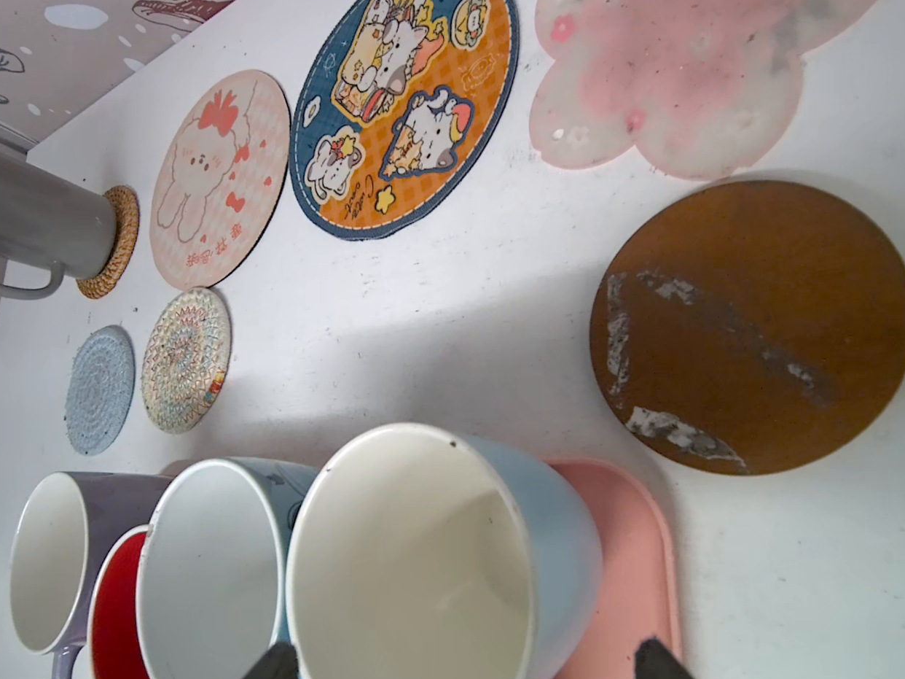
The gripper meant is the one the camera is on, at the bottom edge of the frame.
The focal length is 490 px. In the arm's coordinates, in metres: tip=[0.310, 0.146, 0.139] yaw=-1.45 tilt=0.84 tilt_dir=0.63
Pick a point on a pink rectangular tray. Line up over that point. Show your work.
Pink rectangular tray: pixel (634, 558)
Going straight down, the gripper lands at: (513, 642)
Error right in the image ≈ 0.008 m
Error up in the image ≈ 0.011 m
Image right, in the arm's axes = (cos(yaw), sin(yaw)) = (cos(-1.45), sin(-1.45)) = (0.121, -0.993)
Image up, in the arm's axes = (-sin(yaw), cos(yaw)) = (0.993, 0.121)
Move = error right × image right + error up × image up = 0.008 × (0.121, -0.993) + 0.011 × (0.993, 0.121) = (0.012, -0.007) m
Target = tip + move = (0.310, 0.146) + (0.012, -0.007) = (0.322, 0.139) m
Length of the move = √(0.012² + (-0.007)²) = 0.014 m
Lined up before the move (within 0.02 m)? 0.014 < 0.02, so yes
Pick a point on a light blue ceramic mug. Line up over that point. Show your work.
Light blue ceramic mug: pixel (559, 551)
Going straight down, the gripper lands at: (513, 642)
Error right in the image ≈ 0.006 m
Error up in the image ≈ 0.018 m
Image right, in the arm's axes = (cos(yaw), sin(yaw)) = (cos(-1.45), sin(-1.45)) = (0.121, -0.993)
Image up, in the arm's axes = (-sin(yaw), cos(yaw)) = (0.993, 0.121)
Move = error right × image right + error up × image up = 0.006 × (0.121, -0.993) + 0.018 × (0.993, 0.121) = (0.019, -0.004) m
Target = tip + move = (0.310, 0.146) + (0.019, -0.004) = (0.329, 0.142) m
Length of the move = √(0.019² + (-0.004)²) = 0.019 m
Lined up before the move (within 0.02 m)? 0.019 < 0.02, so yes
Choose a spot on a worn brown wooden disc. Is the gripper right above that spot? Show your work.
Worn brown wooden disc: pixel (753, 325)
Going straight down, the gripper lands at: (513, 642)
Error right in the image ≈ 0.061 m
Error up in the image ≈ 0.093 m
Image right, in the arm's axes = (cos(yaw), sin(yaw)) = (cos(-1.45), sin(-1.45)) = (0.121, -0.993)
Image up, in the arm's axes = (-sin(yaw), cos(yaw)) = (0.993, 0.121)
Move = error right × image right + error up × image up = 0.061 × (0.121, -0.993) + 0.093 × (0.993, 0.121) = (0.100, -0.049) m
Target = tip + move = (0.310, 0.146) + (0.100, -0.049) = (0.410, 0.097) m
Length of the move = √(0.100² + (-0.049)²) = 0.111 m
Lined up (within 0.02 m)? 0.111 ≥ 0.02, so no
